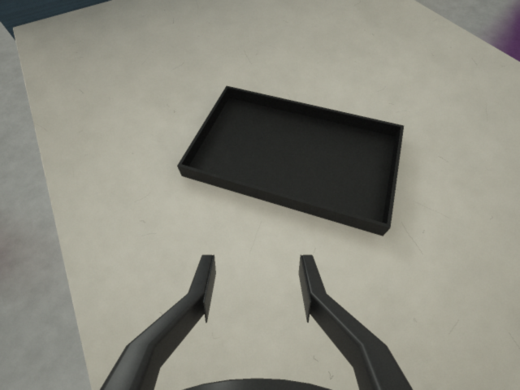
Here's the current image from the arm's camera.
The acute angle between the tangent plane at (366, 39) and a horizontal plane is 0°.
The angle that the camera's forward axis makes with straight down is 31°.
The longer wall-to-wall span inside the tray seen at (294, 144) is 23.1 cm.
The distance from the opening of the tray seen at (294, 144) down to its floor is 1.7 cm.
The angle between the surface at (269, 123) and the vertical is 90°.
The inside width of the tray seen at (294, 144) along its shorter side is 13.8 cm.
